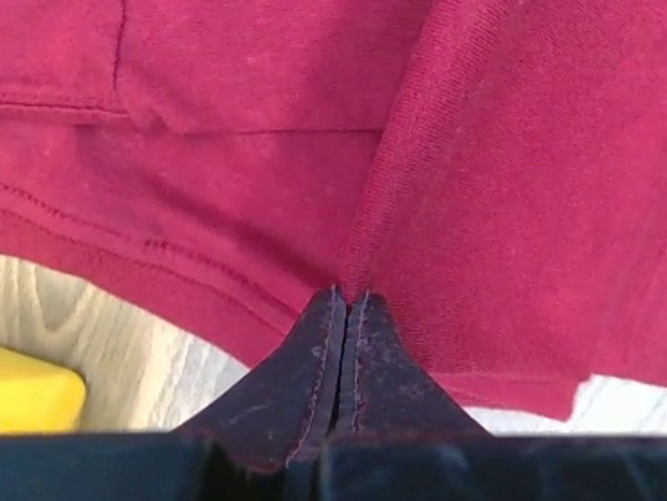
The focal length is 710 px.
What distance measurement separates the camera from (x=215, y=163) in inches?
7.83

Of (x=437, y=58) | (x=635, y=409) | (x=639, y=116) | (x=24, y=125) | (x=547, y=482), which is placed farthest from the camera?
(x=635, y=409)

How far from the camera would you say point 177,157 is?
0.199m

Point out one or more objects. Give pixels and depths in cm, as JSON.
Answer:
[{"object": "red cloth", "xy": [341, 20], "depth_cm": 17.7}]

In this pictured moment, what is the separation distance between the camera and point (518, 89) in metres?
0.167

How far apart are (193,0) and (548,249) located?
113 millimetres

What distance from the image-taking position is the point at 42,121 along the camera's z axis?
0.197 metres

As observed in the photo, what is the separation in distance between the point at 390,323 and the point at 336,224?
0.081m

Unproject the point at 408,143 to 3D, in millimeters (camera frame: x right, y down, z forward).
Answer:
(17, -25, 160)

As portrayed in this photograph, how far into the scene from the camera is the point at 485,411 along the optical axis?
0.232 m

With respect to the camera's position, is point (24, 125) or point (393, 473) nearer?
point (393, 473)

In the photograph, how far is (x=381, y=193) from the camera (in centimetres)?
16.5

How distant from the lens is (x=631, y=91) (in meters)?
0.173

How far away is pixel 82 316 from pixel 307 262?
0.079m

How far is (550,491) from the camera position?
0.106 ft

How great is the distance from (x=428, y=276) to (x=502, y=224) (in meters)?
0.024

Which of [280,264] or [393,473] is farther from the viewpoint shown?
[280,264]

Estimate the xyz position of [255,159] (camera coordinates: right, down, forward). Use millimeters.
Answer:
(-22, -25, 197)
